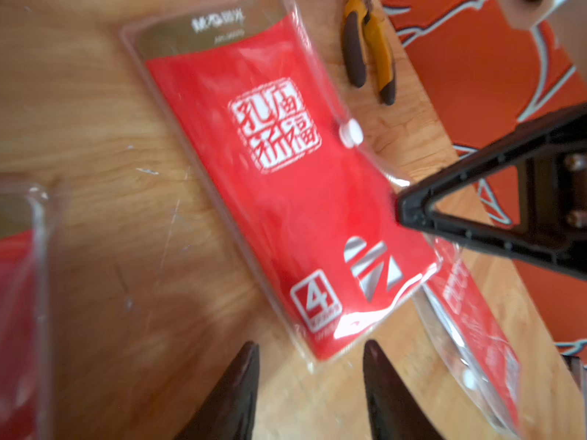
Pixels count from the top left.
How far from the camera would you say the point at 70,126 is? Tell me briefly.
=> Depth: 0.107 meters.
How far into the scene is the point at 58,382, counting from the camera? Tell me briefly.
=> 0.087 meters, roughly.
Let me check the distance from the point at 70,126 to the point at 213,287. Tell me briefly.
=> About 0.086 meters.
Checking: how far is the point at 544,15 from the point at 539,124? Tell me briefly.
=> Roughly 0.052 meters in a straight line.
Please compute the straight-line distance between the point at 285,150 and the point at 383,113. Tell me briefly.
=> Around 0.173 meters.
